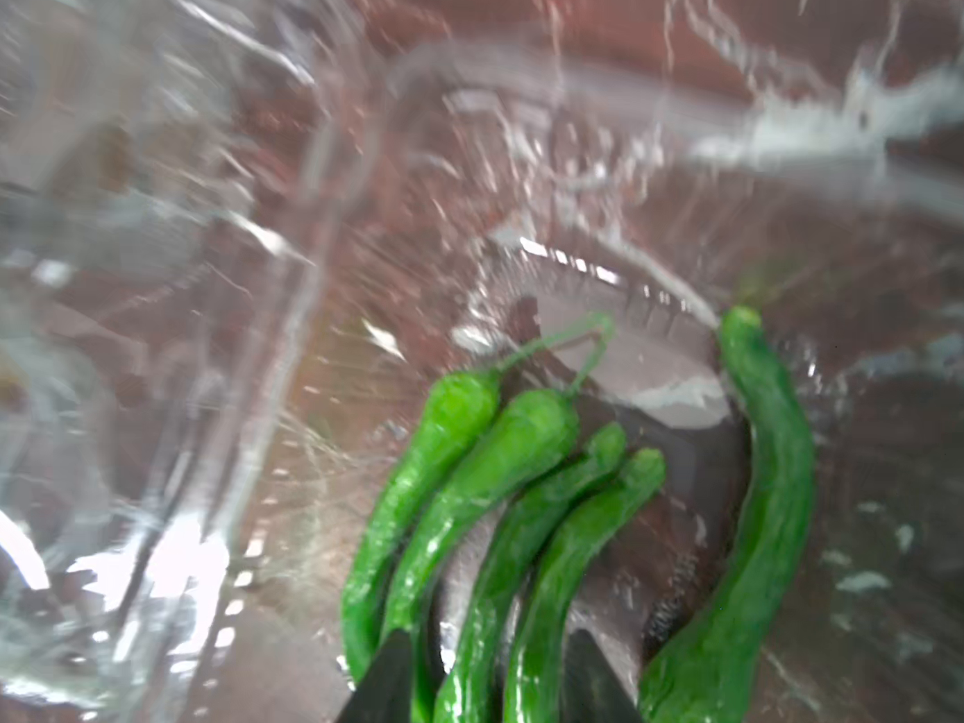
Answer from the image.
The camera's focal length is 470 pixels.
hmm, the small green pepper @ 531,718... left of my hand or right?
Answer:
Easy: right.
